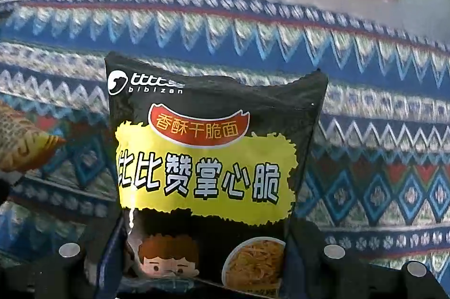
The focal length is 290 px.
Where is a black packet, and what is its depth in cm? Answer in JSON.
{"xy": [213, 152], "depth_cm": 9.1}
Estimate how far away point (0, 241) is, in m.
0.20
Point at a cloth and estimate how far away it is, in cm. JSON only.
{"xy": [411, 173], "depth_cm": 21.8}
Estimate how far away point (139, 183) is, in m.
0.09
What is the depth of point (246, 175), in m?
0.09
